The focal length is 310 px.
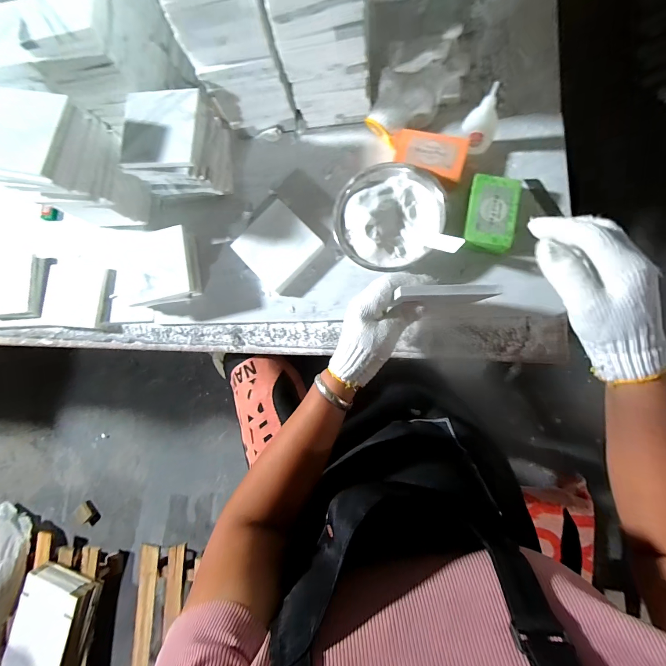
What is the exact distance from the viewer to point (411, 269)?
0.41 m

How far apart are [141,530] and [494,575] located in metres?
1.48

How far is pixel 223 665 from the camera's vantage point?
0.21 meters

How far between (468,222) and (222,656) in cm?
48.9

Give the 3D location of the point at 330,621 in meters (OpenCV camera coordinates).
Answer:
(-0.002, 0.187, 0.204)

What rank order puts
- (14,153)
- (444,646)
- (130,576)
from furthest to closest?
(130,576) > (14,153) > (444,646)

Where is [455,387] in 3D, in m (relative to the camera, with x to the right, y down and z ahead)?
(0.485, 0.215, 1.245)

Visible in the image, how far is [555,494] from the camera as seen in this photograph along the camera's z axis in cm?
55.2

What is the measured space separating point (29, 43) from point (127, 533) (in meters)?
1.55

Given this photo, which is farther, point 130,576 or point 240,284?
point 130,576

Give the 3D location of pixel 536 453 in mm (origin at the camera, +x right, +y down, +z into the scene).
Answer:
(727, 429, 1122)

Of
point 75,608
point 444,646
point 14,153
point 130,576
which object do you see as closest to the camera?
point 444,646

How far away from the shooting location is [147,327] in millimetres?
514

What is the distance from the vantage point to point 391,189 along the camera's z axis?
0.44 m

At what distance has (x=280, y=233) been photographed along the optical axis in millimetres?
466

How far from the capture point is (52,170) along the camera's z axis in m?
0.37

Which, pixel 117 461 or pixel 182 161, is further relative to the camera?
pixel 117 461

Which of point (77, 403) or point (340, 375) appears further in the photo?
point (77, 403)

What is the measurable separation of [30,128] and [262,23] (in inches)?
11.32

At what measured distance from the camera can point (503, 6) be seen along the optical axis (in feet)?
1.57

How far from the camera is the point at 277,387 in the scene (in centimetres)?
49.5

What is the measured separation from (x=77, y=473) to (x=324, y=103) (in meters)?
1.65

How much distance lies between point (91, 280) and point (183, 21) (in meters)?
0.38
